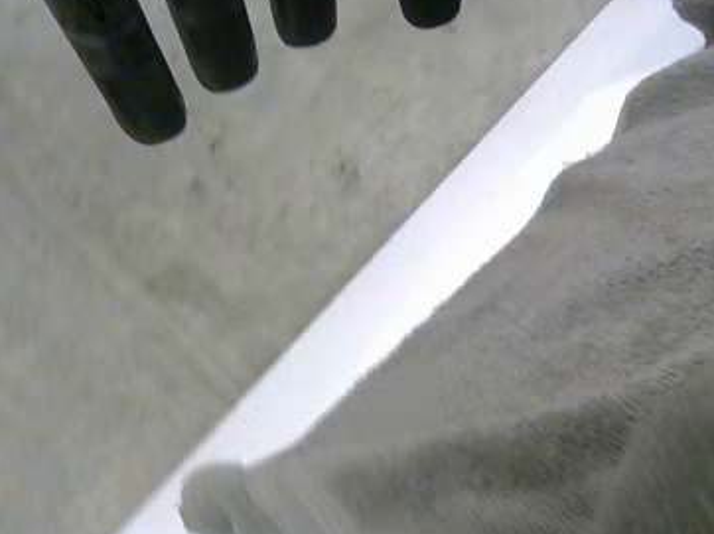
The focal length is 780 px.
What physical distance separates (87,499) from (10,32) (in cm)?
35.8

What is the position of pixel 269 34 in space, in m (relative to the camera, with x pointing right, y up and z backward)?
(-0.076, 0.206, -0.700)

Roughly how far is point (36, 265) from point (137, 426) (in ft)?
0.474

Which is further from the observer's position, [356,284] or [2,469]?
[356,284]

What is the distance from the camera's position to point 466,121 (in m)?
0.785

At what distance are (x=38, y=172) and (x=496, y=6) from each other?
0.483 m

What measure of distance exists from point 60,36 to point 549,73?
18.51 inches

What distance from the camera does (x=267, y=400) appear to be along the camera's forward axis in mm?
592

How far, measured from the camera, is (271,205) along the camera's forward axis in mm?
687

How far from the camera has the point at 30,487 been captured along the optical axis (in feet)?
1.927

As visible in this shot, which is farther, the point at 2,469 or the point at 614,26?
the point at 614,26

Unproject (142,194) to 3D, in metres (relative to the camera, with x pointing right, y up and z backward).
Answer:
(-0.170, 0.059, -0.643)

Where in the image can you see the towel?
[693,487]

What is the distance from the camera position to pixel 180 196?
0.655m

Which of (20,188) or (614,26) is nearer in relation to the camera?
(20,188)

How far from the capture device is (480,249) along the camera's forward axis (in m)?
0.508

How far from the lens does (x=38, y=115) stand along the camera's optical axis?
2.022 ft

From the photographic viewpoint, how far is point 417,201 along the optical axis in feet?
2.460
